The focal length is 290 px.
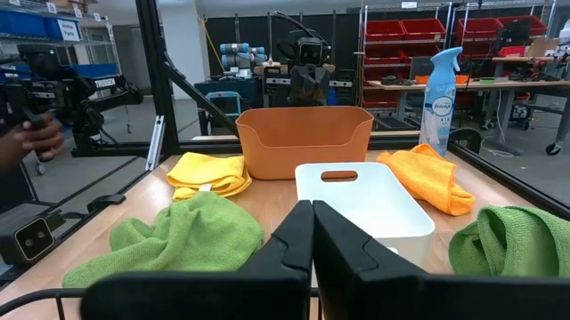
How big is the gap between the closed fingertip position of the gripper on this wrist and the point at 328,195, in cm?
35.0

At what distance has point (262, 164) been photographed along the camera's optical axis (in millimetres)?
545

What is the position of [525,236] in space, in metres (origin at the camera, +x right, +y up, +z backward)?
(0.213, -0.067, -0.256)

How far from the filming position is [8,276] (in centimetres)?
34.9

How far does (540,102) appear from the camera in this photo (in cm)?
356.4

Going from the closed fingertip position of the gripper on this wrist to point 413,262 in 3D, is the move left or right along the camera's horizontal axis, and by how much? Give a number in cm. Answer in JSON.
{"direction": "right", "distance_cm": 11.2}

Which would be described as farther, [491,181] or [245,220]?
[491,181]

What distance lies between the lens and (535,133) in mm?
3701

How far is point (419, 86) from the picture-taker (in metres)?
2.909

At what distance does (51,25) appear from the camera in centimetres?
300.9

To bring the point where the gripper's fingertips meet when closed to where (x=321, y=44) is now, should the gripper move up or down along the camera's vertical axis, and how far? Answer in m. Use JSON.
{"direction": "up", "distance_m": 0.252}

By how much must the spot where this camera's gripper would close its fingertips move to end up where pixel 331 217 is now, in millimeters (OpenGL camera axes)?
(3, 1, 21)

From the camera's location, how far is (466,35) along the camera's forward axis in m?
3.950

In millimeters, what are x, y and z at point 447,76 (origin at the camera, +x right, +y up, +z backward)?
(333, 178, -596)

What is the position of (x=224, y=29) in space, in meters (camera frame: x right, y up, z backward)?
(-0.918, 1.949, -4.244)

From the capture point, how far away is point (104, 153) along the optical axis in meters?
0.791

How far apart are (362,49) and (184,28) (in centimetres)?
277.6

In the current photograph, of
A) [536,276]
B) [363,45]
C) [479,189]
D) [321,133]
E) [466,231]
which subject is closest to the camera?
[536,276]

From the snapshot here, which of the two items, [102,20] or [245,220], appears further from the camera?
[102,20]

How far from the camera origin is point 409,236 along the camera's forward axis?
10.39 inches

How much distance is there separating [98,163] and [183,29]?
96.80 inches

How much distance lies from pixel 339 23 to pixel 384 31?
2.094 ft

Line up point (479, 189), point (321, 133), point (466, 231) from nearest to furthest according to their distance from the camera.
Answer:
point (466, 231)
point (479, 189)
point (321, 133)

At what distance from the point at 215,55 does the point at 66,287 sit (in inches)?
178.43

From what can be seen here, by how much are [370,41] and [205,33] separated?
2429mm

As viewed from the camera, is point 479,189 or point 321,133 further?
point 321,133

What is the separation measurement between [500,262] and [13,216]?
3.132 meters
